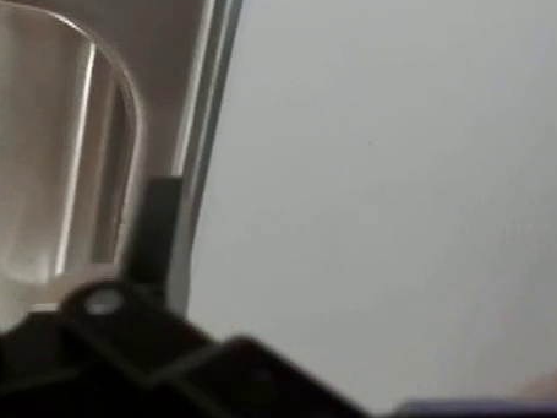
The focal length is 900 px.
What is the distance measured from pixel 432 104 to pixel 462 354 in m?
0.118

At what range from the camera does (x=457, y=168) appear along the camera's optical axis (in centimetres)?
37.9

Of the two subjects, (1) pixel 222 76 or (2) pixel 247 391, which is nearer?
(2) pixel 247 391

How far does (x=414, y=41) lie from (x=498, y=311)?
0.421 feet

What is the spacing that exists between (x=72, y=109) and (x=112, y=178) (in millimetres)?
35

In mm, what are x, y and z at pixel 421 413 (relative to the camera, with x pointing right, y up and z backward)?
(16, -22, -102)

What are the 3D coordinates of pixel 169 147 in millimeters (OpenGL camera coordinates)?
(-44, 25, -363)

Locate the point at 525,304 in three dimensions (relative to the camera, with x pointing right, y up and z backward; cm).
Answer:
(10.8, -4.1, -40.2)

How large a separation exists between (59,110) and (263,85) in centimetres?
8.7

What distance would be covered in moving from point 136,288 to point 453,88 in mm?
267

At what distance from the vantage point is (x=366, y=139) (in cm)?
37.5

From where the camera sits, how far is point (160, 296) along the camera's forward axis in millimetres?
126

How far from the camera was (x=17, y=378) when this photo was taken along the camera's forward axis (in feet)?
0.367

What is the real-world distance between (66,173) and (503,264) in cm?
19.3

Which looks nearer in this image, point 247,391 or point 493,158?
point 247,391

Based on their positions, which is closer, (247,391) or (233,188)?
(247,391)

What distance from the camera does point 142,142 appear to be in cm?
36.3

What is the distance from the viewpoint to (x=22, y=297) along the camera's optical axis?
0.414 meters

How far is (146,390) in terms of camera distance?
0.098 meters

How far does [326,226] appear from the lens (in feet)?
1.283

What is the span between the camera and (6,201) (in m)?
0.393
